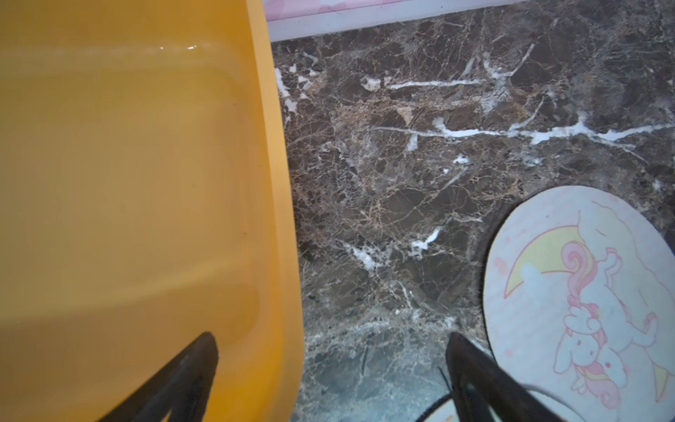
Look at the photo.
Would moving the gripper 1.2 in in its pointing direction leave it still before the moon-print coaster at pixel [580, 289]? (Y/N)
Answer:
Y.
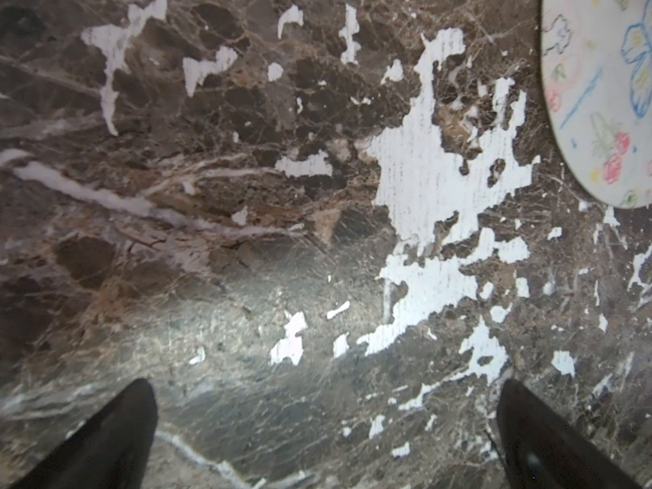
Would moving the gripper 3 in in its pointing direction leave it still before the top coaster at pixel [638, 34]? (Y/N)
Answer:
Y.
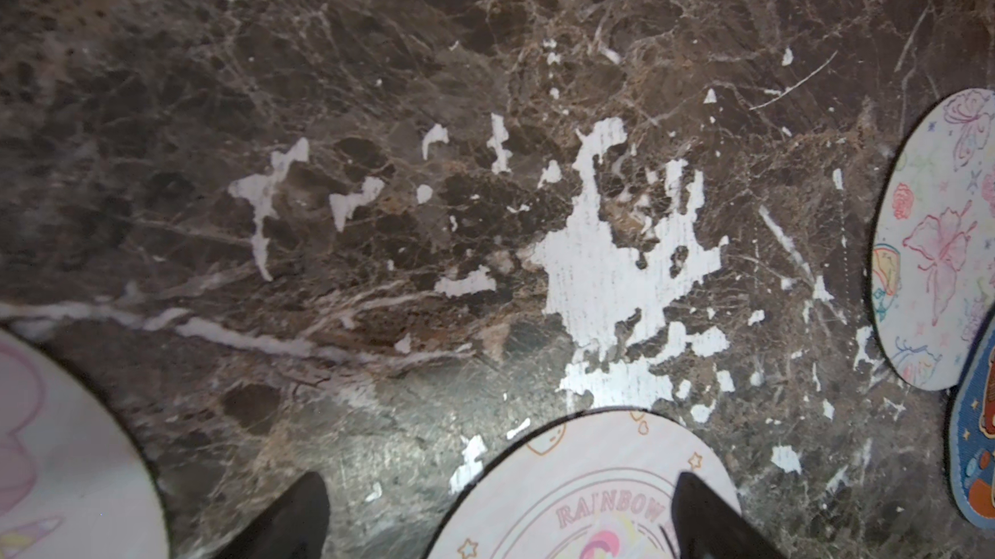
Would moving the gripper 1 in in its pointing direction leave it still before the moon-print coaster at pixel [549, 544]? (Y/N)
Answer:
Y.
